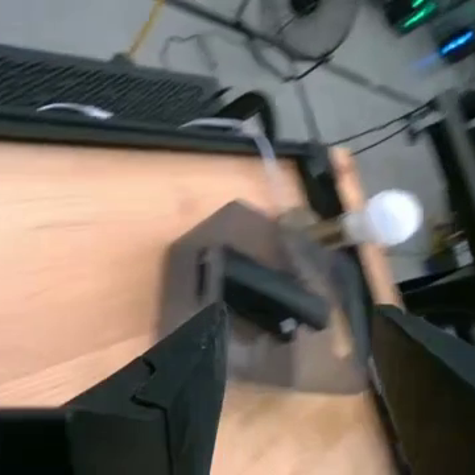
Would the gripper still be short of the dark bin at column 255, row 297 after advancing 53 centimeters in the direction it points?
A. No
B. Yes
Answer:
A.
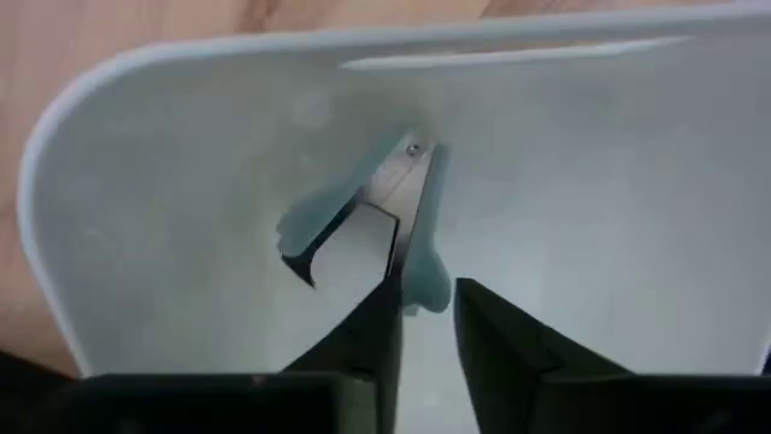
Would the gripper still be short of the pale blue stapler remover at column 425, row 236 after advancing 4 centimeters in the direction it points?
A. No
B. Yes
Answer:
A.
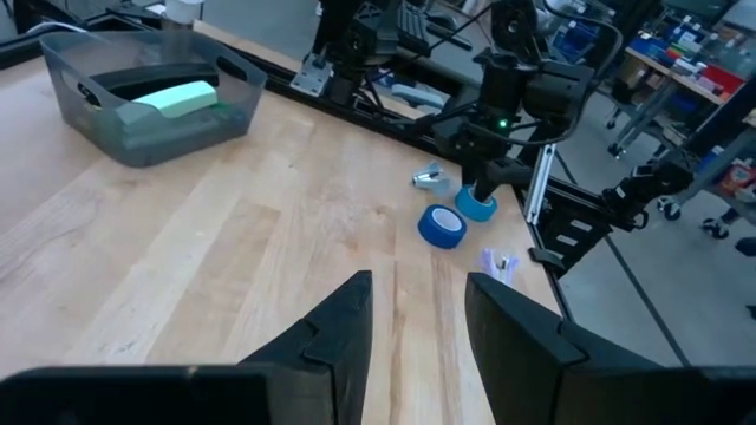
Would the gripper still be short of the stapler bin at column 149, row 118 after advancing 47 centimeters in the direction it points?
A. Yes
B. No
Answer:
B.
